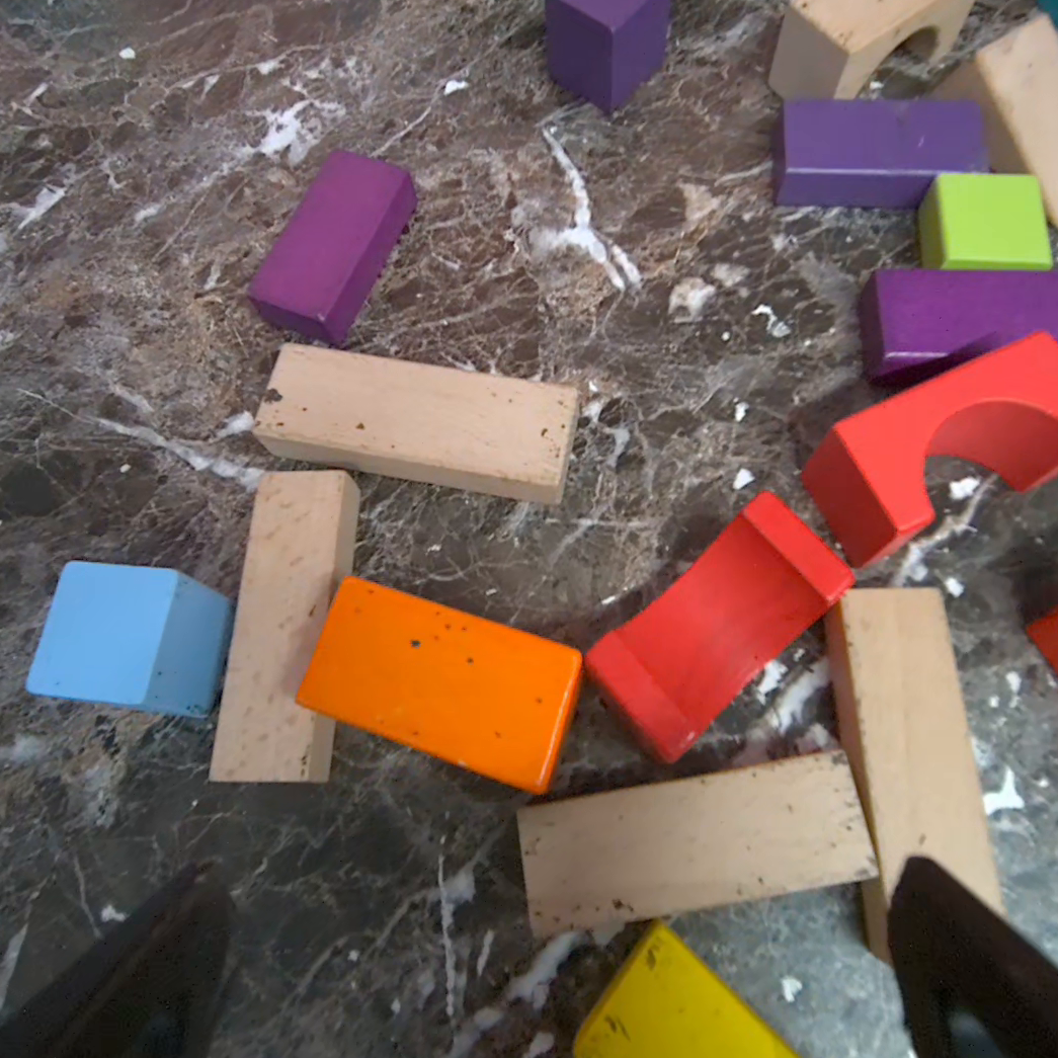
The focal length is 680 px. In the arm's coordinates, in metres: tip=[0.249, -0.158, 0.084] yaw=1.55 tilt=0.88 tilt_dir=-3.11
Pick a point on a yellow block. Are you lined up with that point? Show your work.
Yellow block: at (694, 1052)
Where the gripper would land if lowered vertically: (569, 868)
Error right in the image ≈ 0.025 m
Error up in the image ≈ -0.030 m
Image right, in the arm's axes = (cos(yaw), sin(yaw)) = (cos(1.55), sin(1.55)) = (0.021, 1.000)
Image up, in the arm's axes = (-sin(yaw), cos(yaw)) = (-1.000, 0.021)
Move = error right × image right + error up × image up = 0.025 × (0.021, 1.000) + (-0.030) × (-1.000, 0.021) = (0.031, 0.024) m
Target = tip + move = (0.249, -0.158) + (0.031, 0.024) = (0.280, -0.134) m
Distance to move = √(0.031² + 0.024²) = 0.039 m
Lined up (within 0.02 m)? 0.039 ≥ 0.02, so no
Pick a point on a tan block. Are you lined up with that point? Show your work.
Tan block: at (694, 839)
Where the gripper would land if lowered vertically: (569, 868)
Error right in the image ≈ 0.027 m
Error up in the image ≈ 0.006 m
Image right, in the arm's axes = (cos(yaw), sin(yaw)) = (cos(1.55), sin(1.55)) = (0.021, 1.000)
Image up, in the arm's axes = (-sin(yaw), cos(yaw)) = (-1.000, 0.021)
Move = error right × image right + error up × image up = 0.027 × (0.021, 1.000) + 0.006 × (-1.000, 0.021) = (-0.005, 0.027) m
Target = tip + move = (0.249, -0.158) + (-0.005, 0.027) = (0.244, -0.131) m
Distance to move = √((-0.005)² + 0.027²) = 0.027 m
Lined up (within 0.02 m)? 0.027 ≥ 0.02, so no
